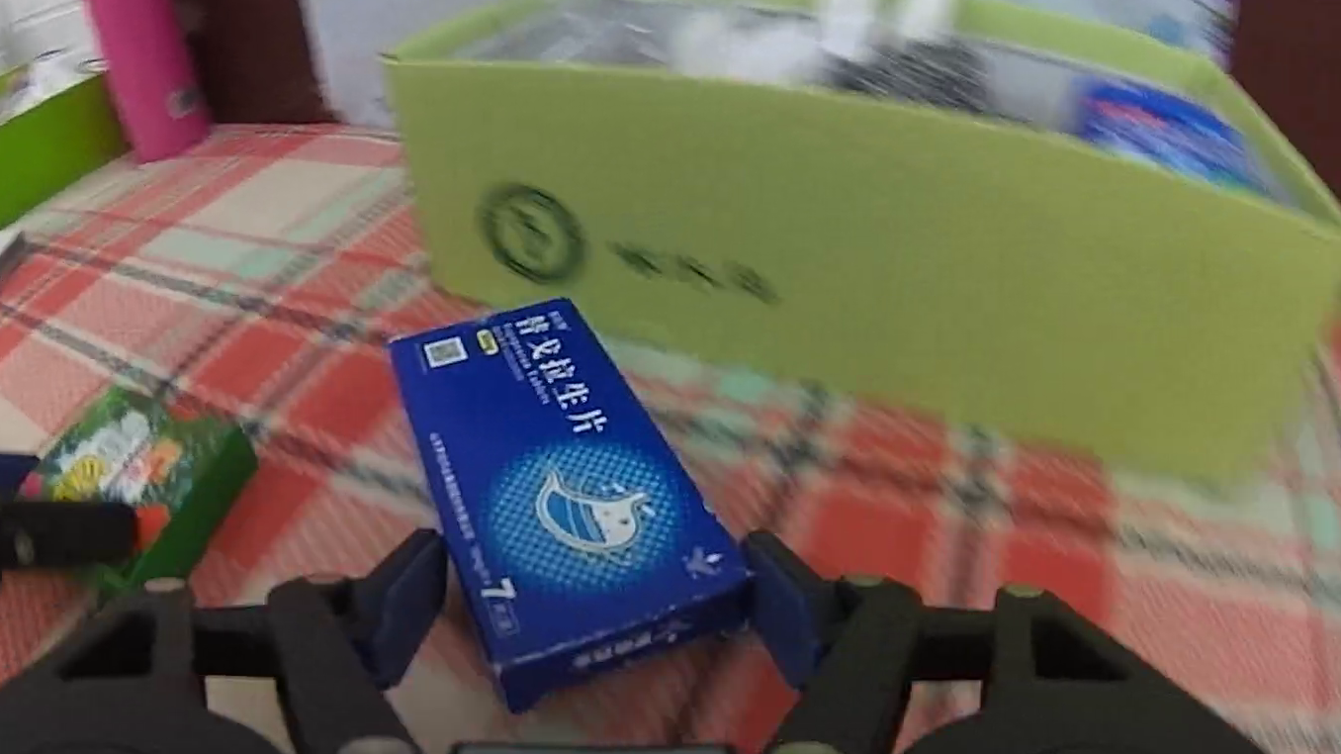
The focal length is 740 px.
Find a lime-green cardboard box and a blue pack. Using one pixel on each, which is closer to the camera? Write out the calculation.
Lime-green cardboard box: at (1024, 281), depth ≈ 15.1 cm
Blue pack: at (589, 554), depth ≈ 12.6 cm
Compare the depths: 12.6 < 15.1
Answer: blue pack
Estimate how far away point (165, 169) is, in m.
0.41
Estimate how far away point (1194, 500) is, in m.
0.15
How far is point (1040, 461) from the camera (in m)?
0.17
